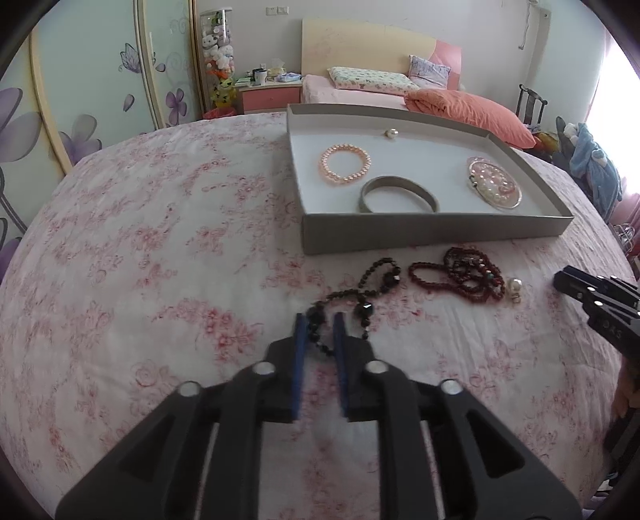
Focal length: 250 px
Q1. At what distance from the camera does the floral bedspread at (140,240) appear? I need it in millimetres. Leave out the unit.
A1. 161

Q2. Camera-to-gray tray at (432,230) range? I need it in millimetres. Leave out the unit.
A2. 152

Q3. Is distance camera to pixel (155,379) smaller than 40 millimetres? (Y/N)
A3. N.

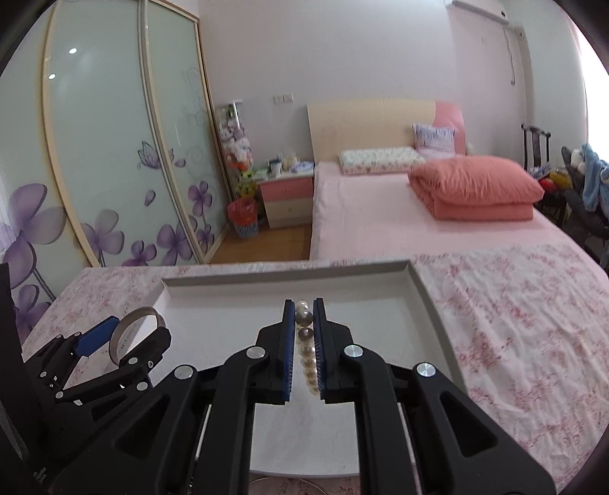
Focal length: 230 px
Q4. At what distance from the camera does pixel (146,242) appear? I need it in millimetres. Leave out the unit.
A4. 1137

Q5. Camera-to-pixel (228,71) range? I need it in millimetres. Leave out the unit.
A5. 1639

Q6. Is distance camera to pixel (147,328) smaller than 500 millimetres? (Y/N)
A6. Y.

